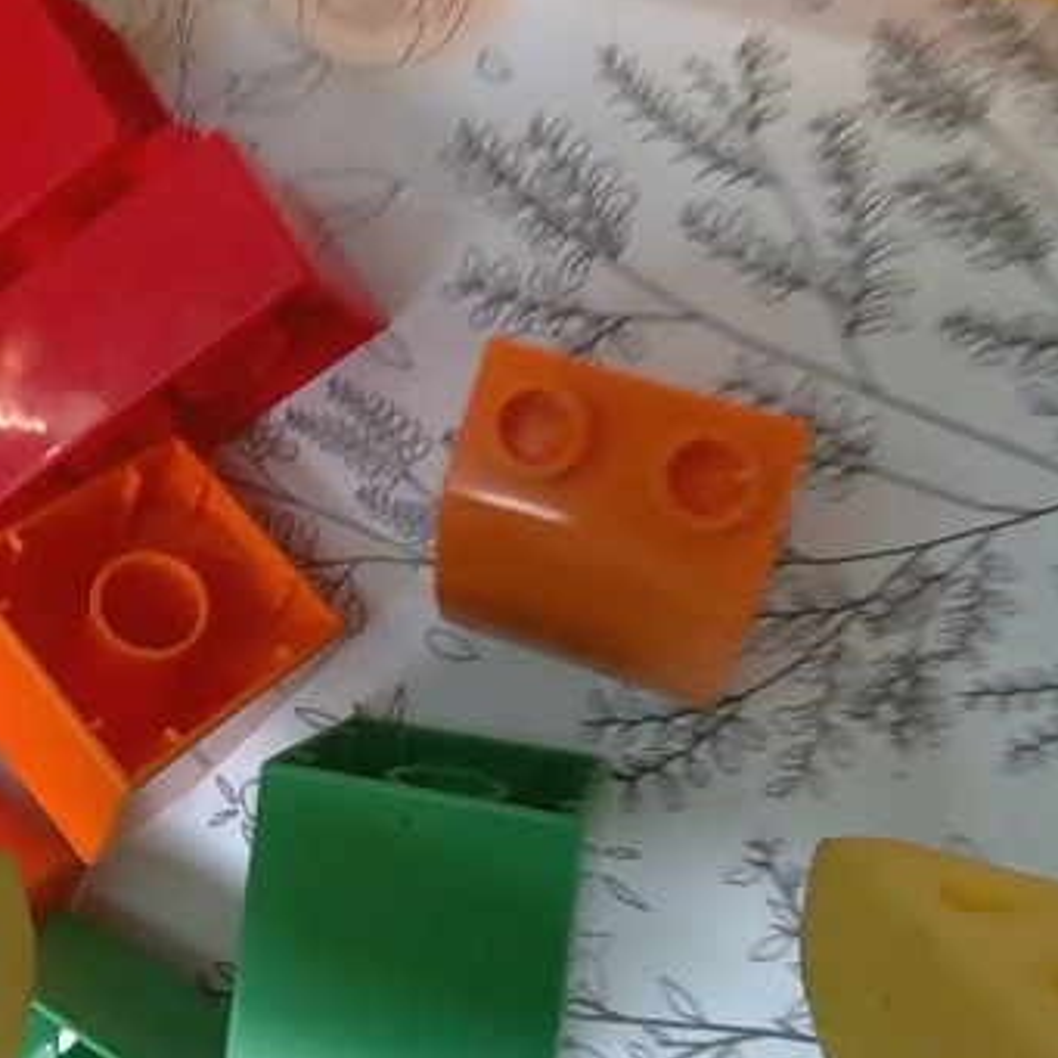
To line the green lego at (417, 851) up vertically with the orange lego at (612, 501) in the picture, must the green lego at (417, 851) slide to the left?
no

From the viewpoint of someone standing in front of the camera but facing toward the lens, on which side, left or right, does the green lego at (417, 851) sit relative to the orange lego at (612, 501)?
right

